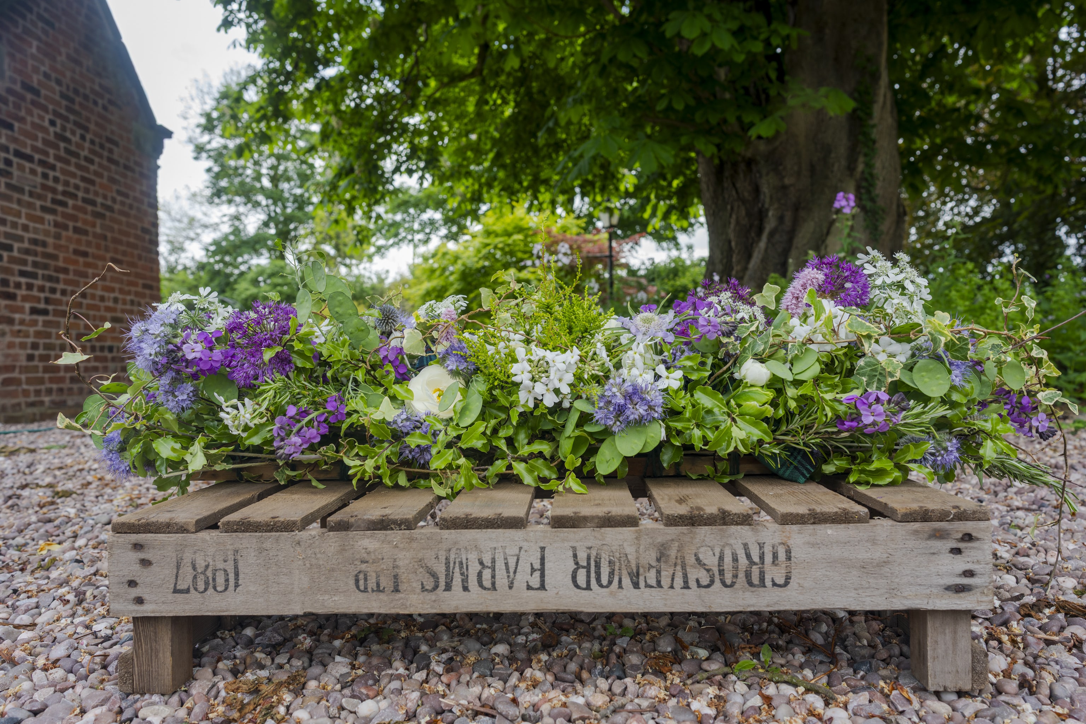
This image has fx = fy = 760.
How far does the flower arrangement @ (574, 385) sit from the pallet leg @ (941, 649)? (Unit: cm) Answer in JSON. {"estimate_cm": 51.8}
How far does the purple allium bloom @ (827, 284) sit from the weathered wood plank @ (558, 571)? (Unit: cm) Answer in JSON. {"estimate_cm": 55.8}
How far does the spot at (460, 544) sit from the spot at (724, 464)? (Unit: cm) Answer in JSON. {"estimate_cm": 38.1}
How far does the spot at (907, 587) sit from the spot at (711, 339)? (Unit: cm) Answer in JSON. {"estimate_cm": 37.7}
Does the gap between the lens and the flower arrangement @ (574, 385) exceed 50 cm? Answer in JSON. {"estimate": true}
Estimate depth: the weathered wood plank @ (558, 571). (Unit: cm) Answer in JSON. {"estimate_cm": 85.4}
